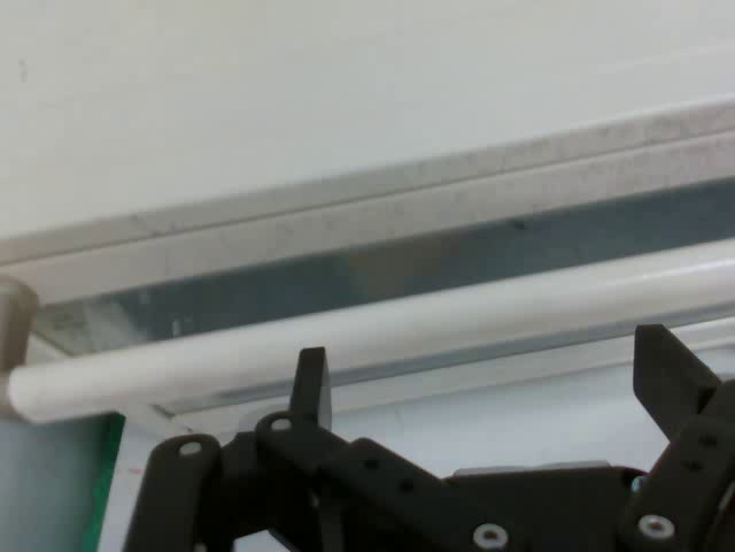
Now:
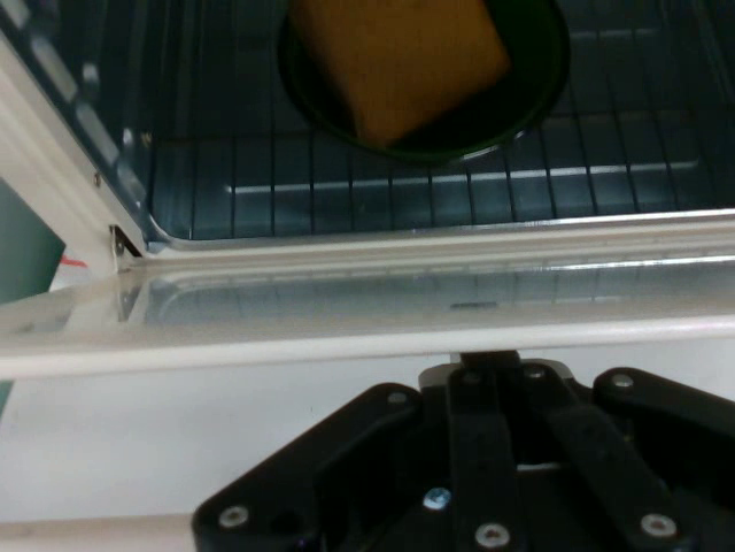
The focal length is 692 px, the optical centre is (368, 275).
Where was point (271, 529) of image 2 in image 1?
on the gripper
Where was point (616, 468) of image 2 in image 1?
on the gripper
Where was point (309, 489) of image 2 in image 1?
on the gripper
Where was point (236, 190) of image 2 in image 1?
hidden
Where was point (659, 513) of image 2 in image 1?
on the gripper
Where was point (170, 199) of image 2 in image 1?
hidden
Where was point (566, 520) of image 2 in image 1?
on the gripper
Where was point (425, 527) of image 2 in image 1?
on the gripper
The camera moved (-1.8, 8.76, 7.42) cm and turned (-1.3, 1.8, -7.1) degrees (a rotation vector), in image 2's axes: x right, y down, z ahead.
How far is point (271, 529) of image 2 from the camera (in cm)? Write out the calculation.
In image 1: it moves with the camera, so can't triangulate
Estimated depth ~ 10.5 cm
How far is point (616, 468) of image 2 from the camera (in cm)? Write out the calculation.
In image 1: it moves with the camera, so can't triangulate
Estimated depth ~ 10.6 cm
